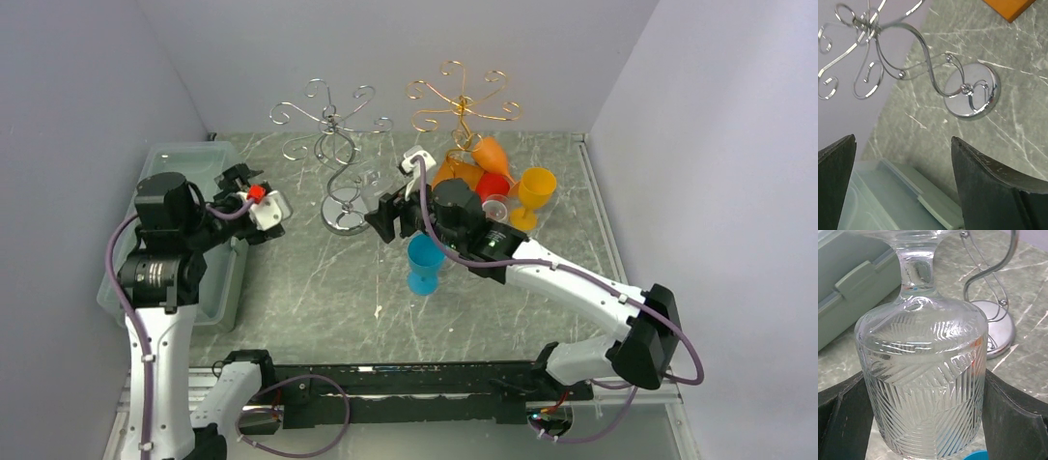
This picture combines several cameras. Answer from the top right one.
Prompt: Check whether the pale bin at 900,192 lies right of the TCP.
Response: No

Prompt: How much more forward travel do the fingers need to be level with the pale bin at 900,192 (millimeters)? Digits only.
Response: 69

